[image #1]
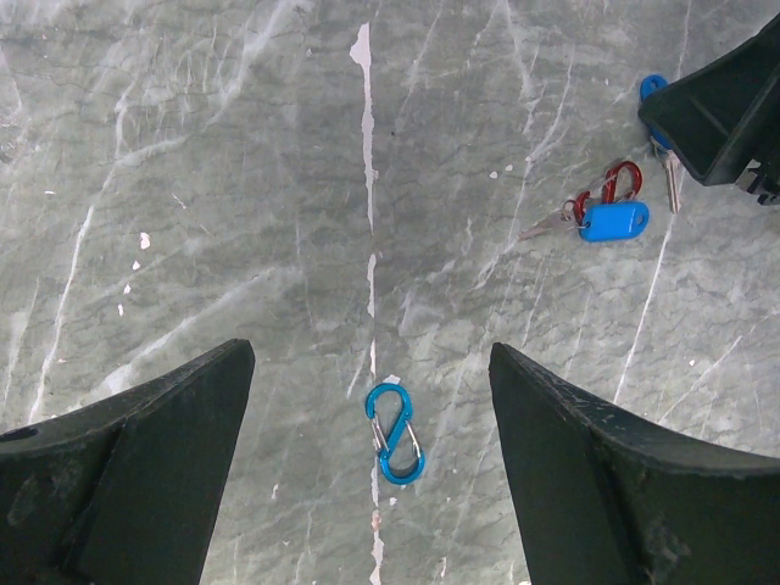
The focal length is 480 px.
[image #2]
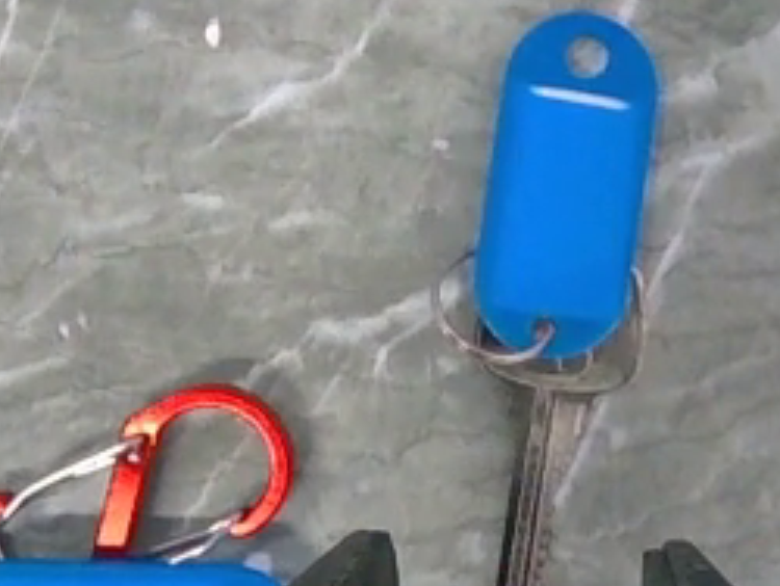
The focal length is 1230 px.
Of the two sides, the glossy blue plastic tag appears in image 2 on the right.
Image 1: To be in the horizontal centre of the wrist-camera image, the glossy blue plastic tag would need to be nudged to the left.
